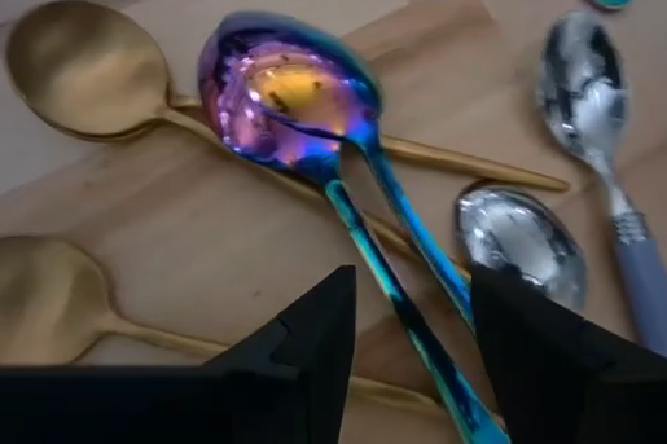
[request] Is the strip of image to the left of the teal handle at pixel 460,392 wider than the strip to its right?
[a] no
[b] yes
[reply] [b]
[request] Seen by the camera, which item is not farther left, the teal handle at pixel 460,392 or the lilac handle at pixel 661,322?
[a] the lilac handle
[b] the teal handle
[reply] [a]
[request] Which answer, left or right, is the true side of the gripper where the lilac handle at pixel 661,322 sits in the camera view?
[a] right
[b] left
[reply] [a]
